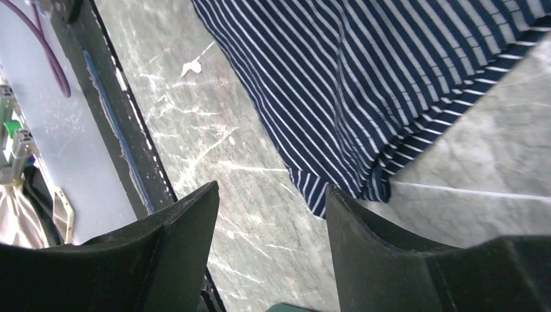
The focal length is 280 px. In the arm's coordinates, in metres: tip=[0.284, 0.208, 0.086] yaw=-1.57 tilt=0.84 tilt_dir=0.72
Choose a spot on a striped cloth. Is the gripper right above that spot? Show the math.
Striped cloth: at (364, 73)
Where the gripper would land: (323, 162)
Gap right in the image: about 0.025 m
Gap up in the image: about 0.060 m
Image right, in the arm's axes = (cos(yaw), sin(yaw)) = (cos(-1.57), sin(-1.57)) = (0.001, -1.000)
Image up, in the arm's axes = (-sin(yaw), cos(yaw)) = (1.000, 0.001)
Move = gap right * image right + gap up * image up = 0.025 * (0.001, -1.000) + 0.060 * (1.000, 0.001) = (0.060, -0.025) m
Goal = tip + move = (0.284, 0.208) + (0.060, -0.025) = (0.344, 0.183) m
Length of the move = sqrt(0.060^2 + (-0.025)^2) = 0.065 m
Lined up (within 0.02 m)? 0.065 >= 0.02, so no
